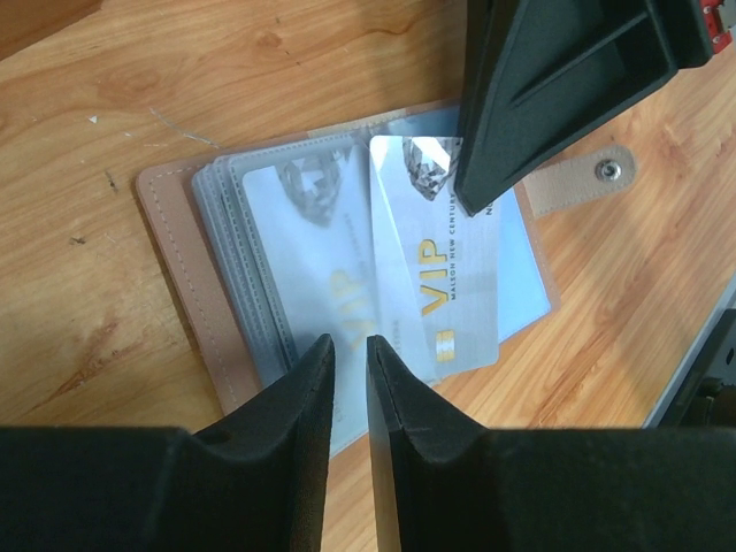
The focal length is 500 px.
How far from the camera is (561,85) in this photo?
0.565 ft

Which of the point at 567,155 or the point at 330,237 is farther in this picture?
the point at 567,155

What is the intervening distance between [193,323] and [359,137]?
0.08 metres

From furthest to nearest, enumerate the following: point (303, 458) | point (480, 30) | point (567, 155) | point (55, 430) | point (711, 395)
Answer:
1. point (711, 395)
2. point (567, 155)
3. point (480, 30)
4. point (303, 458)
5. point (55, 430)

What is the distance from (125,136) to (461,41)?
15.2 centimetres

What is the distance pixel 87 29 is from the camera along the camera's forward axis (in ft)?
0.43

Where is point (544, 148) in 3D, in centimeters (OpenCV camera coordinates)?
(6.2, -4.5, 17.7)

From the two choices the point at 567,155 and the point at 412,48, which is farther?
the point at 567,155

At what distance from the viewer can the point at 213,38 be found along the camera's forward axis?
15.3 centimetres

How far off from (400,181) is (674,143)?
0.859 ft

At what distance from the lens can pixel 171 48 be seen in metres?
0.14

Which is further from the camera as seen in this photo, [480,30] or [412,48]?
[412,48]

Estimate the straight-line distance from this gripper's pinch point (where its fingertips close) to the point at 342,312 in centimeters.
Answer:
1.2

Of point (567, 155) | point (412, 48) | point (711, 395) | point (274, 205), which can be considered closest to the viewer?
point (274, 205)

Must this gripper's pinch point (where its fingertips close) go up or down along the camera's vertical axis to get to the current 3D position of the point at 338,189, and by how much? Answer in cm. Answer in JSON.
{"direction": "up", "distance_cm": 4.8}

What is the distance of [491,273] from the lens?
197 millimetres

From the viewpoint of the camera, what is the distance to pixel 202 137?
0.491 feet

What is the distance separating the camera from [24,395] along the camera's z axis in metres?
0.12

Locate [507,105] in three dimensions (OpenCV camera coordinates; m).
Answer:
(0.047, -0.057, 0.169)

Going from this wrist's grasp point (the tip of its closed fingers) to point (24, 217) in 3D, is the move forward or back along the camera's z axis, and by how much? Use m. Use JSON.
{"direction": "back", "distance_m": 0.028}

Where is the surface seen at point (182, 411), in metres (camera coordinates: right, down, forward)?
(-0.054, 0.039, 0.141)

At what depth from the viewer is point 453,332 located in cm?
18.9

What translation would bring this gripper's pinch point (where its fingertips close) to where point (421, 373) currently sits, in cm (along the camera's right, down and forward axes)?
(2.5, 1.5, 2.8)

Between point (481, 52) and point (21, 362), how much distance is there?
0.542 ft

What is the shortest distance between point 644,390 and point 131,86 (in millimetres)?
305

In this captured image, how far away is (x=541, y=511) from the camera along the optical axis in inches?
1.23

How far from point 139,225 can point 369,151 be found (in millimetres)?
76
